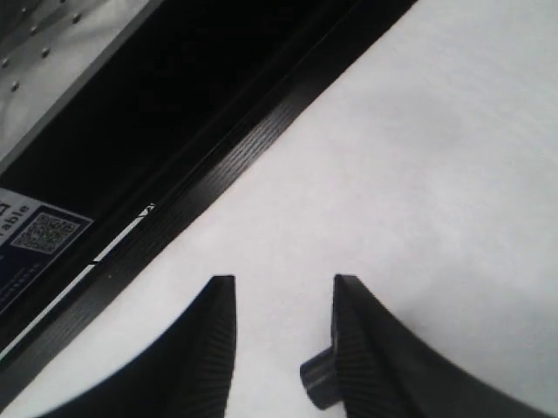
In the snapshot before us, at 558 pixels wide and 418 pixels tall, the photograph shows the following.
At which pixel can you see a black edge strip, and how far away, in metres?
(218, 175), 0.235 metres

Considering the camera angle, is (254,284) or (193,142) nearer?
(254,284)

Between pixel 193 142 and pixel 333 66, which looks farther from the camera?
pixel 193 142

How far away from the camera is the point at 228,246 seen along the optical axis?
21.6 centimetres

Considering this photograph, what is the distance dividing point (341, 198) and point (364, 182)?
0.042ft

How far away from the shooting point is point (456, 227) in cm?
17.3

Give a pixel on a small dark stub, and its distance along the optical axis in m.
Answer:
(317, 384), 0.168 m

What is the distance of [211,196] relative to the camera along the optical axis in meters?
0.232

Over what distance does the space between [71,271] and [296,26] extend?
0.213m

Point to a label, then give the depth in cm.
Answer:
(39,231), 27.3 cm

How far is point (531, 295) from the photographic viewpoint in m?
0.155

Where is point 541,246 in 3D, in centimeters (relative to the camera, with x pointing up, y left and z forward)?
(-2.1, -9.6, 15.8)

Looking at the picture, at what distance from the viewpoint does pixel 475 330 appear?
0.159 meters

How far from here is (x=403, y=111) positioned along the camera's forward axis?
198mm

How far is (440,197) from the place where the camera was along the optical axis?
179 millimetres

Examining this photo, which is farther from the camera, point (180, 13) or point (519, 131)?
point (180, 13)

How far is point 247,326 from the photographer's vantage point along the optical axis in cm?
19.8

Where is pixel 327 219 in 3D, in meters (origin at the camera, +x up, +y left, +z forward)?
(-0.013, -0.022, 0.197)

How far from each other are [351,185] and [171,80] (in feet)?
0.406
